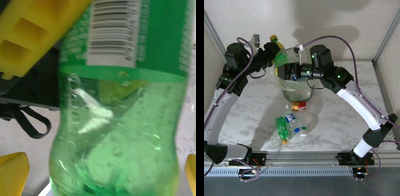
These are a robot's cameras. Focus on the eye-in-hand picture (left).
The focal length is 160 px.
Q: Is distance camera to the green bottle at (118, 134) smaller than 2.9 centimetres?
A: Nope.
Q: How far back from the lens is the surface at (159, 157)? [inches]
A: 2.9
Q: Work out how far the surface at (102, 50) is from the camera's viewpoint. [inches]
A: 2.2
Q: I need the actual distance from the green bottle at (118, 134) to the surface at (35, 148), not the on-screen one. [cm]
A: 67.6
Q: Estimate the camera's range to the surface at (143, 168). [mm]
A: 73
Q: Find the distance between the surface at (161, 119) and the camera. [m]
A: 0.069
